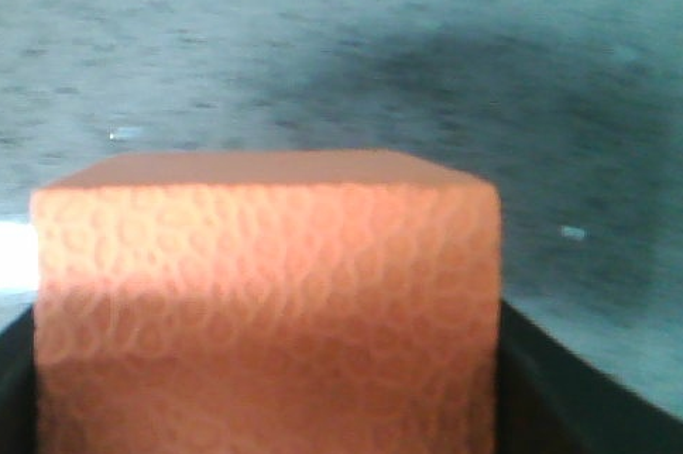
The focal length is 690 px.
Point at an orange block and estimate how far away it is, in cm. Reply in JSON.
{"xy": [278, 316], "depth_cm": 8.8}
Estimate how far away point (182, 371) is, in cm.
8.8
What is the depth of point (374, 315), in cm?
8.7
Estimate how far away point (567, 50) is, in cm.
19.3
